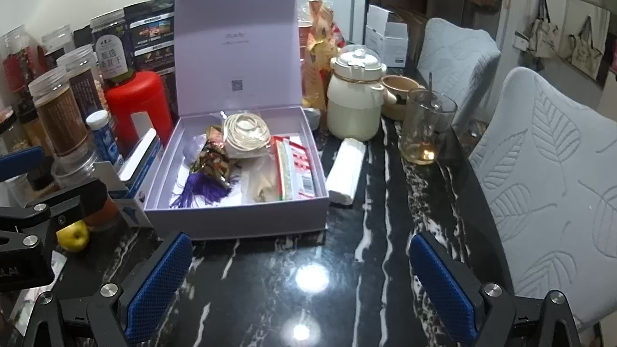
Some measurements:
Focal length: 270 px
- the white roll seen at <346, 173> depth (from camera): 38.0 cm
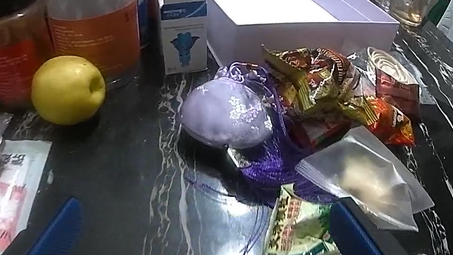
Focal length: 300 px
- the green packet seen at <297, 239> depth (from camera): 15.0 cm
